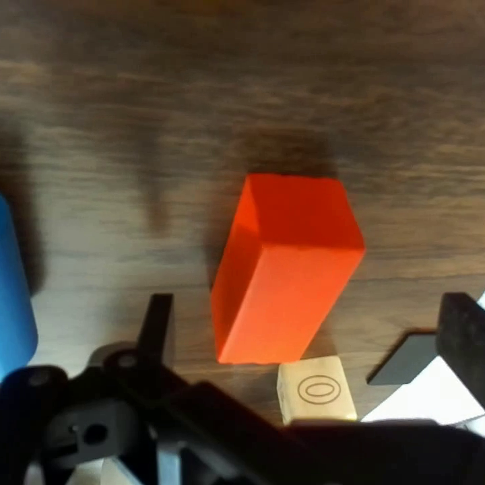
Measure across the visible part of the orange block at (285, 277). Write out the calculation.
Physical span ~ 6.3 cm
Edges: (259, 364), (316, 178)
Span in the image = sqrt((316 - 259)**2 + (364 - 178)**2) = 195 px
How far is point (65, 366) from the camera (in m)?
0.212
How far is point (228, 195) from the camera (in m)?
0.148
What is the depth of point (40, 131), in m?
0.124
